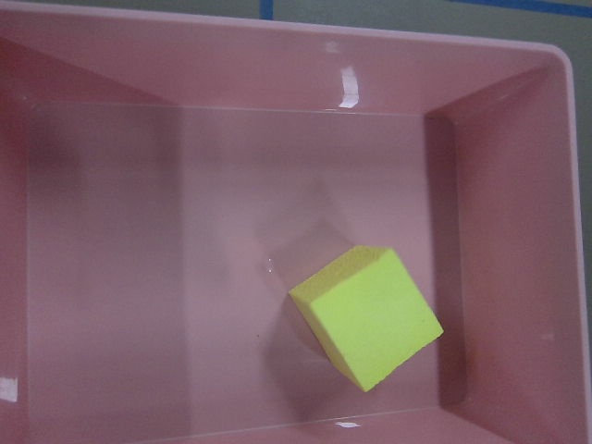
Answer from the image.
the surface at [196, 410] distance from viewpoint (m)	0.285
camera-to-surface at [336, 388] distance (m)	0.306
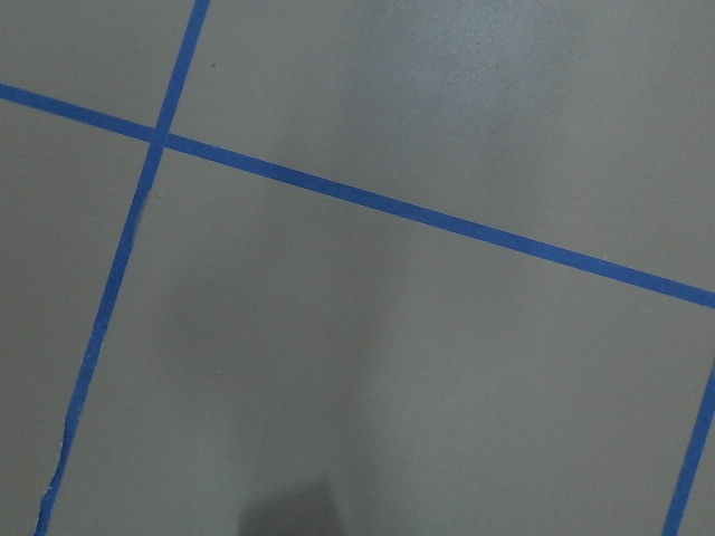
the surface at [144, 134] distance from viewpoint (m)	0.348
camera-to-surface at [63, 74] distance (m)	0.350
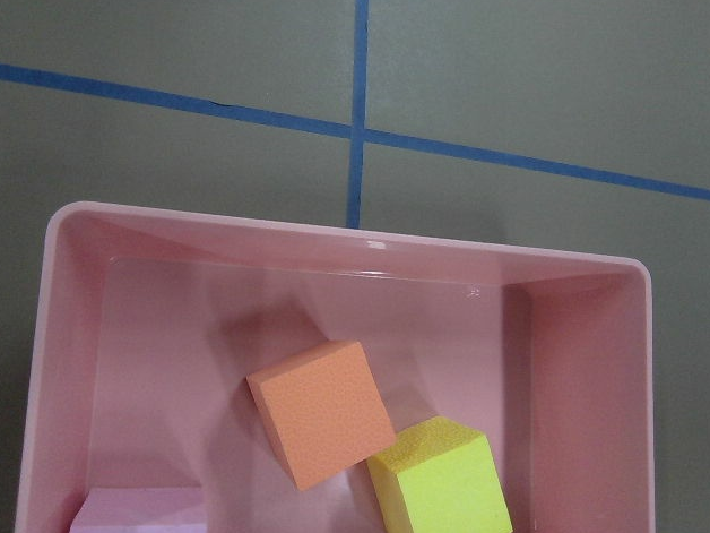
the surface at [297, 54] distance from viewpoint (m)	0.372
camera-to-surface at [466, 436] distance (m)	0.323
